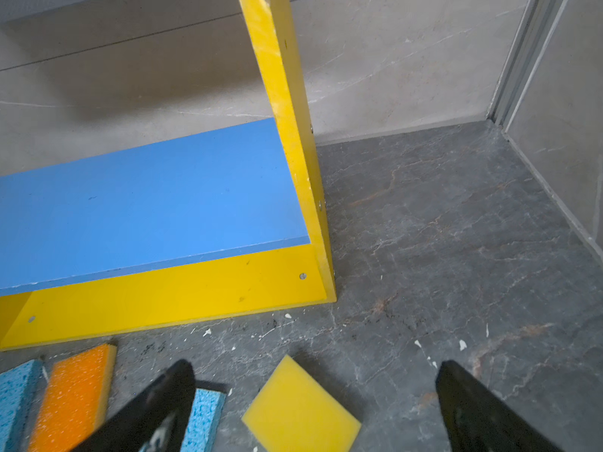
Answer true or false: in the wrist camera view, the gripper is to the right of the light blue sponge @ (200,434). true
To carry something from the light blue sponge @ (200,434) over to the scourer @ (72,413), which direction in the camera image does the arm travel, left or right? left
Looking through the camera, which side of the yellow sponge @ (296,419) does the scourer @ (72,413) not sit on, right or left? right
